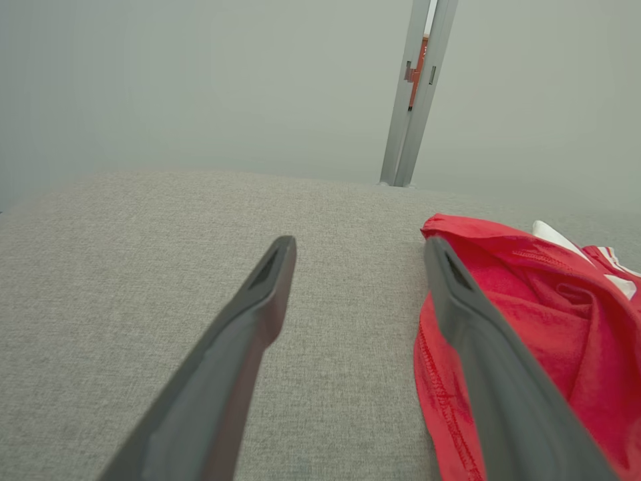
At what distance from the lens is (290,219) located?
0.339 m

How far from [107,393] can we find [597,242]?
0.488m

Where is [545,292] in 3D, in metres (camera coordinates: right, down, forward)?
(0.142, 0.033, 0.193)

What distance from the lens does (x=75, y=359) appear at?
0.204 meters

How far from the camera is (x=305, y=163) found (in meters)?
0.745

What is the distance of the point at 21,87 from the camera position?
66.0 centimetres

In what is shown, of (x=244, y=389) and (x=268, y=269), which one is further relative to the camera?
(x=268, y=269)

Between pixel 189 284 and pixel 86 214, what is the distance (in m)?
0.161

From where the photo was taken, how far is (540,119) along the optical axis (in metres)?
0.667

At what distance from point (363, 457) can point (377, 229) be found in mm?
212

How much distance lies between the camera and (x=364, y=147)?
71.9cm

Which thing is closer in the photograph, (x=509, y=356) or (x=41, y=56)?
(x=509, y=356)

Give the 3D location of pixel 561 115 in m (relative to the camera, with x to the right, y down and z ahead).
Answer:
(0.535, -0.279, 0.659)

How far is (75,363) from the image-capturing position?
0.202 m

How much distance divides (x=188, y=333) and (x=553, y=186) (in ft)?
2.899

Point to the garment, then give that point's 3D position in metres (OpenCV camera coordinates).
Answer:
(591, 355), at (0.141, 0.060, 0.155)

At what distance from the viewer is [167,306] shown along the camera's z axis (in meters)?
0.239
